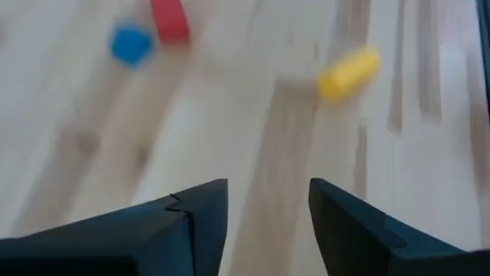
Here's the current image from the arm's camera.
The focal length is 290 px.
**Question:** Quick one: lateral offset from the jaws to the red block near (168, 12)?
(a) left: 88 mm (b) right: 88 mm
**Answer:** (a)

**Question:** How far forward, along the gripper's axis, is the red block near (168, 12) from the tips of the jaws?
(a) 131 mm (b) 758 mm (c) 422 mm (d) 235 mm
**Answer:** (d)

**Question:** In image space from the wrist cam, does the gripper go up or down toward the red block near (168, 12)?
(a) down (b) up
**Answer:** (b)

